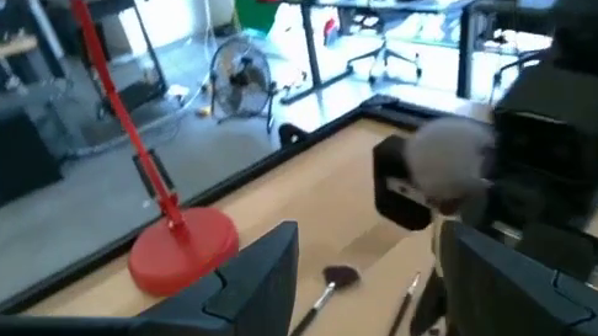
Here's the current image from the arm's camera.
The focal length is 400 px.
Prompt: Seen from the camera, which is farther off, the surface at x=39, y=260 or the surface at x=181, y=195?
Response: surface at x=181, y=195

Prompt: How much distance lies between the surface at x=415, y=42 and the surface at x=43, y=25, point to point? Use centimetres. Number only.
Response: 303

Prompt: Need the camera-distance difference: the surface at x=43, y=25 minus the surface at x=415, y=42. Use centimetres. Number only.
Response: -63

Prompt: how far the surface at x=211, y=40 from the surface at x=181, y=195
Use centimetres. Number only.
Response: 330

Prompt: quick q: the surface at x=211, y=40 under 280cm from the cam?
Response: no

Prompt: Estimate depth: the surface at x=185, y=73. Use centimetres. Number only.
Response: 439

